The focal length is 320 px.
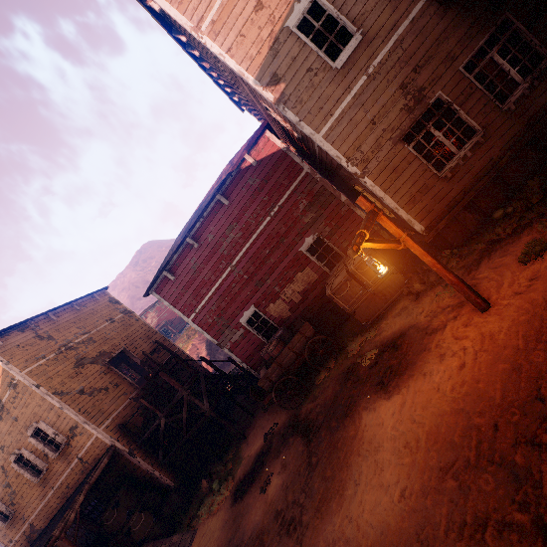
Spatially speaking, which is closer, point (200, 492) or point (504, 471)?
point (504, 471)

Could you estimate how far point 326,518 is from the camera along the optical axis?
19.2 feet

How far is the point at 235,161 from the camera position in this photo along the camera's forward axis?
39.5ft

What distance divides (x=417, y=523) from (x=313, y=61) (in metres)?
9.82

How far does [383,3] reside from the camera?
784cm

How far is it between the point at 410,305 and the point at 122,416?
44.6ft

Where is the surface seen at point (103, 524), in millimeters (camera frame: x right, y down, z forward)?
(-6390, 9493, 11706)

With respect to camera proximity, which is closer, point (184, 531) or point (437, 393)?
point (437, 393)

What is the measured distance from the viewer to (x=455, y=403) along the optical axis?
5.24 meters

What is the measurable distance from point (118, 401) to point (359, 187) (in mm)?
14432

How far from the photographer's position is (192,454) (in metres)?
15.3

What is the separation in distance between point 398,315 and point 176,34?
11.4m

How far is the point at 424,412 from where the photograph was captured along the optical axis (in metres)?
5.68

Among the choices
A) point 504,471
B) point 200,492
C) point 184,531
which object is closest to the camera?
point 504,471

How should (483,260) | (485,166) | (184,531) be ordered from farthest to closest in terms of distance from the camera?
(184,531) → (485,166) → (483,260)

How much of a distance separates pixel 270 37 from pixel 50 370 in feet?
50.8

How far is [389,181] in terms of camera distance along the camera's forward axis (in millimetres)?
8671

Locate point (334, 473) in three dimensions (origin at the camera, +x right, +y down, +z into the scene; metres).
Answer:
(1.32, 4.31, 6.59)

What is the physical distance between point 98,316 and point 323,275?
548 inches

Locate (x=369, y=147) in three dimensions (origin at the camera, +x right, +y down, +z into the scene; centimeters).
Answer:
(255, -331, 855)

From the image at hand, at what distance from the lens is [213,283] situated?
13.2 meters

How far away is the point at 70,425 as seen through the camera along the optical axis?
13.5 meters

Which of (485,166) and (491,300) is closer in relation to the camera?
(491,300)
